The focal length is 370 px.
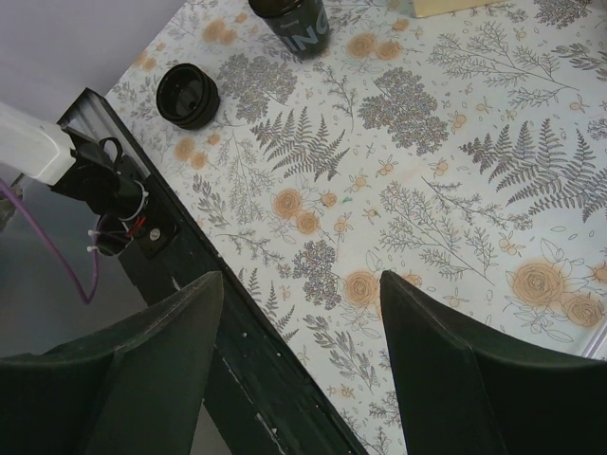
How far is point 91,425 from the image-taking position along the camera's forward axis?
0.200 feet

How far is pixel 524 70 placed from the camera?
1.334ft

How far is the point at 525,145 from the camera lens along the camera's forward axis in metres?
0.386

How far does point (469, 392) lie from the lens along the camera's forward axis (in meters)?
0.069

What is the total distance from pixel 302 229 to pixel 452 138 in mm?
204

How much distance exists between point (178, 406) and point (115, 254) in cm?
55.4

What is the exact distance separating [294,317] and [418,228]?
0.175 meters

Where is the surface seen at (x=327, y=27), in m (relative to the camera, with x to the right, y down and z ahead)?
(0.032, -0.273, 0.496)

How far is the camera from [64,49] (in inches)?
25.73

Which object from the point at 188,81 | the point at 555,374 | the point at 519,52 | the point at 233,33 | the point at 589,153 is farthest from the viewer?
the point at 233,33

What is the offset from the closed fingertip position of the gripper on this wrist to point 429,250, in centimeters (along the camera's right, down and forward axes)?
(13.5, 0.1, 24.9)

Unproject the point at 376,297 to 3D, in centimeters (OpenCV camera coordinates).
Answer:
(7.9, 7.2, 40.8)

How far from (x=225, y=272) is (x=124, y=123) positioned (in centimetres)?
36.7

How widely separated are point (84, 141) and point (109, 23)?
32.0 cm

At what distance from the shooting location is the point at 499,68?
41.8 centimetres

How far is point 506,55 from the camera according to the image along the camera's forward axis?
0.419 meters

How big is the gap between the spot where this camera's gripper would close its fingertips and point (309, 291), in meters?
0.295

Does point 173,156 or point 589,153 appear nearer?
point 589,153

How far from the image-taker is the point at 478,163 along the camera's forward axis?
1.315 ft

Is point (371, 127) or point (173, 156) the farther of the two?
point (173, 156)

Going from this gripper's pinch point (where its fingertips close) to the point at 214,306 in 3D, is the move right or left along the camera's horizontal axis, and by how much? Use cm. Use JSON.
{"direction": "left", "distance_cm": 3.1}

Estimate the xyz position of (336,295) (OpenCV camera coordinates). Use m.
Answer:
(0.037, 0.073, 0.426)

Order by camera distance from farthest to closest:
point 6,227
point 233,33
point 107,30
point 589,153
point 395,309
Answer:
point 6,227, point 107,30, point 233,33, point 589,153, point 395,309

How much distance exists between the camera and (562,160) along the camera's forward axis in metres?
0.369

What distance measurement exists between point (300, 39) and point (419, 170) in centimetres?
23.0

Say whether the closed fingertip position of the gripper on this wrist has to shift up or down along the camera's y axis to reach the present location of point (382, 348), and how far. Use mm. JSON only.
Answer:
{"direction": "down", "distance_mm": 104}
